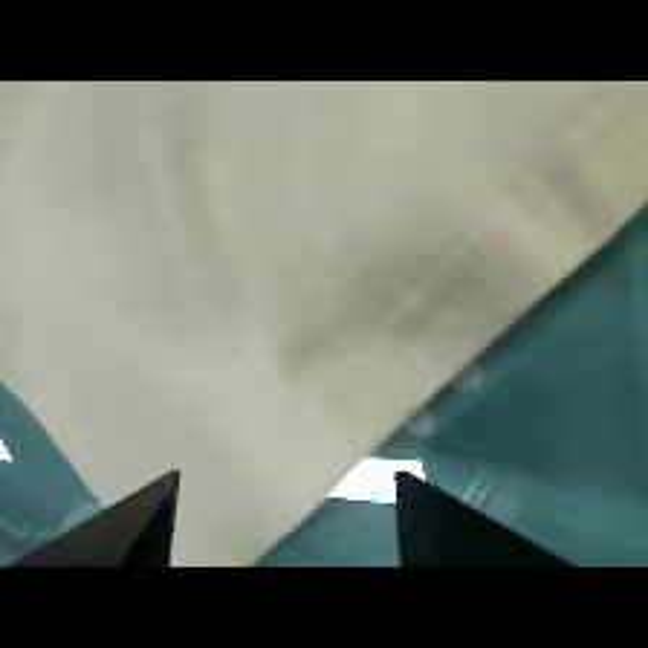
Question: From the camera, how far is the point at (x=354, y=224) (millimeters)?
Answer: I'd say 163 mm.

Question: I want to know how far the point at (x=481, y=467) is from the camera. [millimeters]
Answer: The camera is 171 mm from the point at (x=481, y=467).

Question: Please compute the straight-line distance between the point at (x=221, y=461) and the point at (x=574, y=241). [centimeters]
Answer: I get 14.3 cm.

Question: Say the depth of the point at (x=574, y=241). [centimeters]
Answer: 13.4 cm or so.

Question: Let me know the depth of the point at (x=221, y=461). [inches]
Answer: 9.3 in.

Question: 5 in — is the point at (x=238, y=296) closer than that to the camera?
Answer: No

